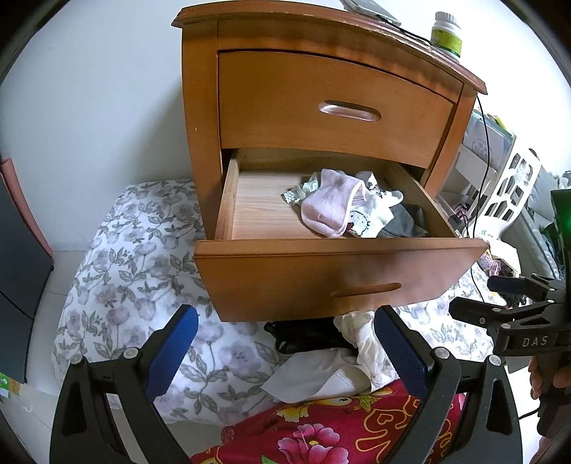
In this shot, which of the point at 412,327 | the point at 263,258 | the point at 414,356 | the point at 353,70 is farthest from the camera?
the point at 412,327

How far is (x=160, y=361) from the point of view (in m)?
0.069

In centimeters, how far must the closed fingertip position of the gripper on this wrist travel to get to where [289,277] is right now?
7.8

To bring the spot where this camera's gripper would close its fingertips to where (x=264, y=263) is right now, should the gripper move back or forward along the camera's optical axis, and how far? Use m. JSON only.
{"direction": "forward", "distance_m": 0.057}

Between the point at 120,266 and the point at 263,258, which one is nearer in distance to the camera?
the point at 263,258

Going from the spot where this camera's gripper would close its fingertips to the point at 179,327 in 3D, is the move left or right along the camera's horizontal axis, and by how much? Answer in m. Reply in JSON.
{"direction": "left", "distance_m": 0.050}

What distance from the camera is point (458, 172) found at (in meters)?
0.754

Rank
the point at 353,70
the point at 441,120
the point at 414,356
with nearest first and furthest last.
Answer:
1. the point at 414,356
2. the point at 353,70
3. the point at 441,120

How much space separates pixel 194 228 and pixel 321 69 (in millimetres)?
477

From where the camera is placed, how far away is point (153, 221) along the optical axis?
555 mm

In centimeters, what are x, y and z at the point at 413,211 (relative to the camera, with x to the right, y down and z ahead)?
(23.9, -6.3, 35.3)

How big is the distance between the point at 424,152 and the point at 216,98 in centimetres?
35.4

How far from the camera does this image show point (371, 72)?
0.700 feet

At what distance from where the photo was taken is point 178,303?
40.8cm

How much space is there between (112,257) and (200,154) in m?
0.414

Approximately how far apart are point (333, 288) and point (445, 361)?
0.177 meters

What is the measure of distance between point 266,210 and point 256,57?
0.240m

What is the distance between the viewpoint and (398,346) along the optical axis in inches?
3.24

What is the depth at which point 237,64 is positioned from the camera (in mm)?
200

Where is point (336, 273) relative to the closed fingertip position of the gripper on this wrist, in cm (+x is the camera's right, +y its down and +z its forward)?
(5.1, -0.7, 8.1)

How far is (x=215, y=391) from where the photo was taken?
0.306 metres

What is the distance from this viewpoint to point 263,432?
7.93 inches

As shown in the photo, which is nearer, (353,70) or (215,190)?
(353,70)

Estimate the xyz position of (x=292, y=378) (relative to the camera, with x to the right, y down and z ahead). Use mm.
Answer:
(12, 209, 296)

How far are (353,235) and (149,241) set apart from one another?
50.3cm

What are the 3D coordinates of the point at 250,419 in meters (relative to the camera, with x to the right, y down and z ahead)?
(-0.055, 0.281, 0.267)

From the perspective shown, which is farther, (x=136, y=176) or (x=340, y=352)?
(x=136, y=176)
